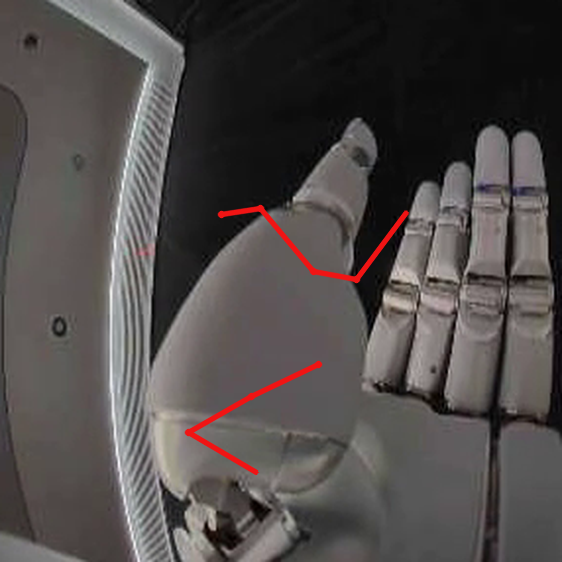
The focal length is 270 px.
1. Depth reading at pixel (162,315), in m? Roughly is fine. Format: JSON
{"result_m": 1.24}
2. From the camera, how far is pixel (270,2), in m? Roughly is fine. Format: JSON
{"result_m": 1.09}
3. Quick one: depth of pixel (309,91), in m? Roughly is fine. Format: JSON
{"result_m": 0.85}
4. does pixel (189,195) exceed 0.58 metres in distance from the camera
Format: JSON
{"result": true}
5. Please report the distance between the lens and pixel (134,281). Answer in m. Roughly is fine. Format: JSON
{"result_m": 1.27}
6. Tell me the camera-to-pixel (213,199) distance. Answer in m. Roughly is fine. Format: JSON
{"result_m": 1.09}
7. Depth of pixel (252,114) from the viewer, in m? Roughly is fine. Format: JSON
{"result_m": 1.02}
